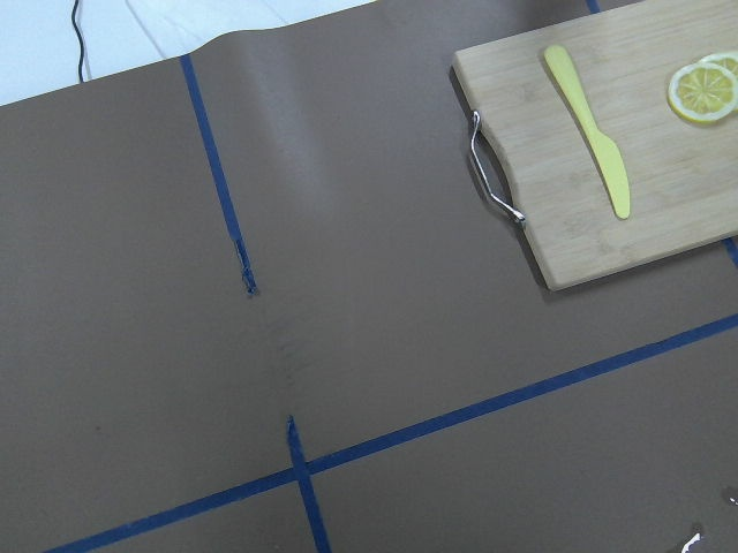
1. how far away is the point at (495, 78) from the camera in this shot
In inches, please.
approx. 19 inches
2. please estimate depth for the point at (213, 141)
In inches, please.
approx. 19 inches
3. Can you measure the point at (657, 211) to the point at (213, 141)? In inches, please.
approx. 16 inches
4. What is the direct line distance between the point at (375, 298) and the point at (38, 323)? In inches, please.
approx. 11 inches
